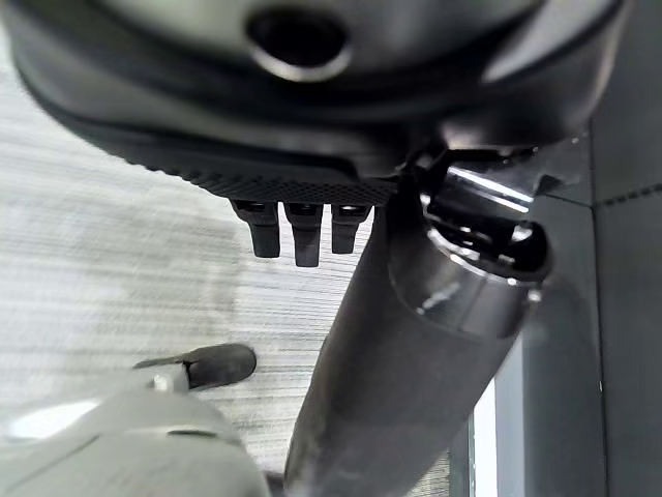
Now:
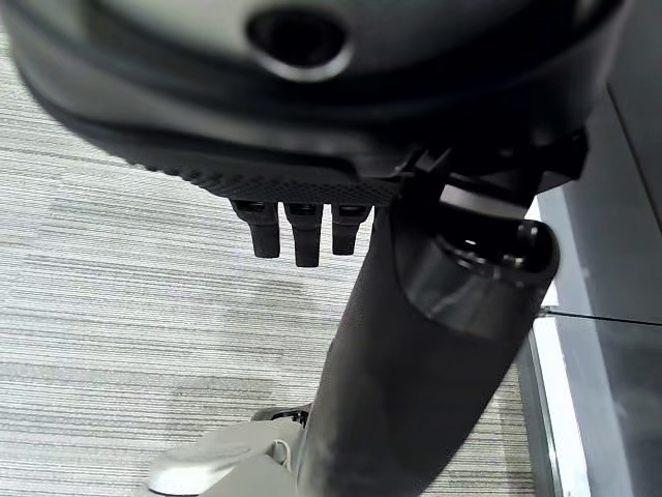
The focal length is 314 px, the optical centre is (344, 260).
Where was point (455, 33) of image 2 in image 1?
on the gripper
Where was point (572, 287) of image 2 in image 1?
hidden
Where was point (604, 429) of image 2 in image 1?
hidden
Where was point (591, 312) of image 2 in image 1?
hidden
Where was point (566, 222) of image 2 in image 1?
hidden
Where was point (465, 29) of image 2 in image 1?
on the gripper
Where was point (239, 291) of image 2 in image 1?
hidden
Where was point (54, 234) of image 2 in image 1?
out of view
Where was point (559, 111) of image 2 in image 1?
on the gripper
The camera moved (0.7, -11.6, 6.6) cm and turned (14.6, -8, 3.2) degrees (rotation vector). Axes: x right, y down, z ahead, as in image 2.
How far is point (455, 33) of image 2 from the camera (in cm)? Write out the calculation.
In image 1: it moves with the camera, so can't triangulate
Depth by eye ≈ 4.3 cm
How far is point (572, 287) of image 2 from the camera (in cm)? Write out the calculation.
In image 1: hidden, so can't triangulate
Depth by eye ≈ 53.7 cm
